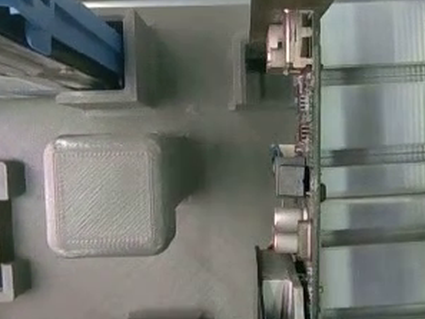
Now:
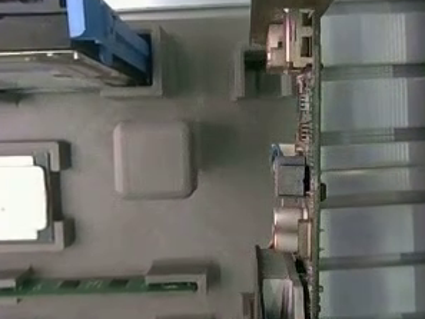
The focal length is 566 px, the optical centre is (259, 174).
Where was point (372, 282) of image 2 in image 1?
out of view
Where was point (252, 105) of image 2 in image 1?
[255, 114]
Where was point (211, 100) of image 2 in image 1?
[203, 109]
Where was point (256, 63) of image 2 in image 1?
[259, 63]
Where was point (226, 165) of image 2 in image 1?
[222, 191]
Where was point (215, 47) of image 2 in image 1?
[209, 43]
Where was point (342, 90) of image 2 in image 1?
[366, 97]
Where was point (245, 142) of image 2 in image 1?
[246, 162]
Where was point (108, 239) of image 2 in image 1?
[71, 285]
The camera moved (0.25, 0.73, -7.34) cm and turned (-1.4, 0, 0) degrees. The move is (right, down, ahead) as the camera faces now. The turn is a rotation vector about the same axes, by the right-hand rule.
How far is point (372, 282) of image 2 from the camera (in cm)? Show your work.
Same point in image 1: out of view, so can't triangulate
Depth by eye ≈ 36.0 cm
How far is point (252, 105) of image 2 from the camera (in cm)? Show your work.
Same point in image 1: (255, 114)
Lens distortion: small
Without the rotation = (255, 114) rotated by (1.4, 0, 0) degrees = (255, 100)
Parallax in y = 100 - 105 = -5 px, too small to triangulate
Depth by eye ≈ 34.3 cm
